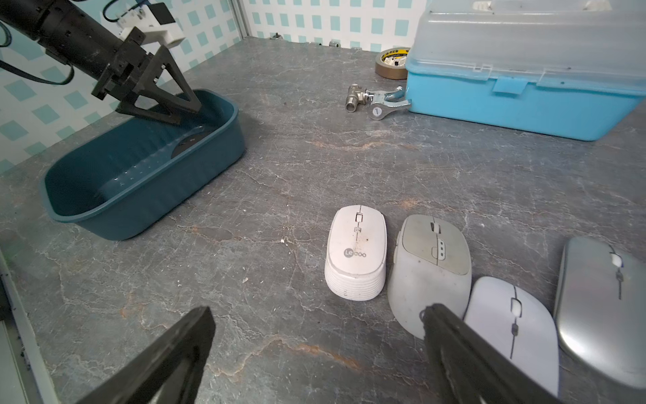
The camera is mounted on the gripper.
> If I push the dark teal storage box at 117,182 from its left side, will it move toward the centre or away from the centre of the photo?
Toward the centre
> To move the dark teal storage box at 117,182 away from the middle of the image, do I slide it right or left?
Left
